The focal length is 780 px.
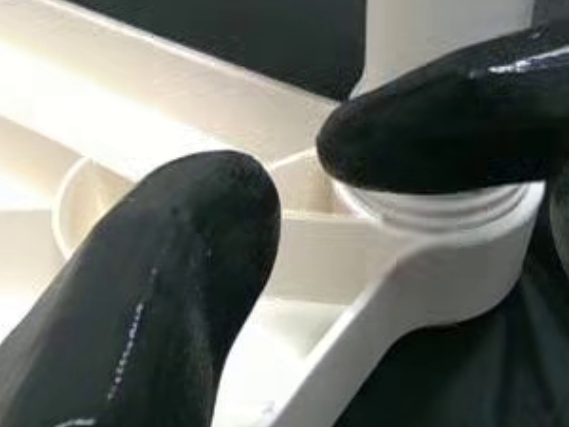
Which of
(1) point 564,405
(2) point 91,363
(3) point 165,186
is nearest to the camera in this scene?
(2) point 91,363

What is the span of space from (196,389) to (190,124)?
0.182 meters

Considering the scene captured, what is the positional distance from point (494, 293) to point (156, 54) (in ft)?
0.419

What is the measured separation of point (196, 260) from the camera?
7.5cm

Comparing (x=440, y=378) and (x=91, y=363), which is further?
(x=440, y=378)

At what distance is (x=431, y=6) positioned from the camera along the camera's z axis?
155 mm

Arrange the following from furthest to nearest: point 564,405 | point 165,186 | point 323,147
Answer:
point 564,405
point 323,147
point 165,186

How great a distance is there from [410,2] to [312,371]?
3.09 inches

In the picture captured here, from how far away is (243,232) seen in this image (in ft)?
0.300

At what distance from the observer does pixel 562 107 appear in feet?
0.382

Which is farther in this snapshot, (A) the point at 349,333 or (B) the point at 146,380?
(A) the point at 349,333

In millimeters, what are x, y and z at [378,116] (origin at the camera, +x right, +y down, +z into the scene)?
(15, -16, 126)

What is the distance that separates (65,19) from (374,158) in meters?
0.178

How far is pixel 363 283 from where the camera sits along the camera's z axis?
196mm

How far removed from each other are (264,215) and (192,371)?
30mm

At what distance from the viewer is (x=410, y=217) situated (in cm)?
18.4

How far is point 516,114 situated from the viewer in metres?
0.116

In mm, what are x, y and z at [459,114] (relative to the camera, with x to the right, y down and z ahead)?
(27, -15, 118)

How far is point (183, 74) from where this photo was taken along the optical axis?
0.242m

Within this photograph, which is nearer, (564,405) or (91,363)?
(91,363)

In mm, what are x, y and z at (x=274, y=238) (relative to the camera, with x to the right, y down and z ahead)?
(-1, 3, 101)

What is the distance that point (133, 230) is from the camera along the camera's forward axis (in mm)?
76
